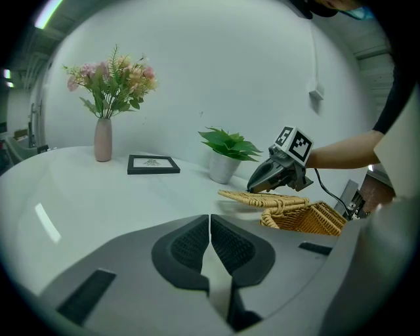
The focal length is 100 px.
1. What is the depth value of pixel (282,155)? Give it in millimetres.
216 millimetres.
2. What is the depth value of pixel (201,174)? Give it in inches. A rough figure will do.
15 inches.
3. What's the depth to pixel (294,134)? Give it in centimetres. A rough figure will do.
17 centimetres.
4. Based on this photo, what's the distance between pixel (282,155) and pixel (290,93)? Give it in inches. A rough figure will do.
16 inches.
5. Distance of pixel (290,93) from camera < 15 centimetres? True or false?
False.
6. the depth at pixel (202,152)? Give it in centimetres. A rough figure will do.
43 centimetres.
